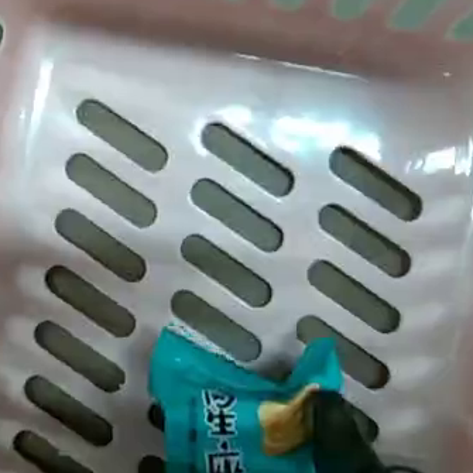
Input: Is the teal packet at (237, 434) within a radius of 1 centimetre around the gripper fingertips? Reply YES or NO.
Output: NO
